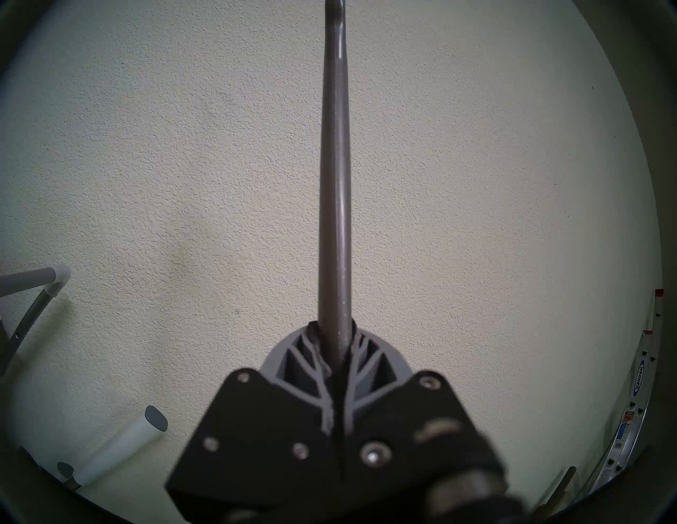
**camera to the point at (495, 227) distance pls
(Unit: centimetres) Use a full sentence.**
The distance from the camera to the point at (495, 227) is 40.6 centimetres.

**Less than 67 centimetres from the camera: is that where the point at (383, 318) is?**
Yes.

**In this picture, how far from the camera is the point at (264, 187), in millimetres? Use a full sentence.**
The point at (264, 187) is at a depth of 288 millimetres.

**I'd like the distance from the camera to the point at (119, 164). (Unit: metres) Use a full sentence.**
The estimated depth of the point at (119, 164) from the camera is 0.234 metres.

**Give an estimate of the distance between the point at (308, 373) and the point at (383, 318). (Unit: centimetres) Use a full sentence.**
The Euclidean distance from the point at (308, 373) to the point at (383, 318) measures 26.8 centimetres.

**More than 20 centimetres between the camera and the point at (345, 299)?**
No.

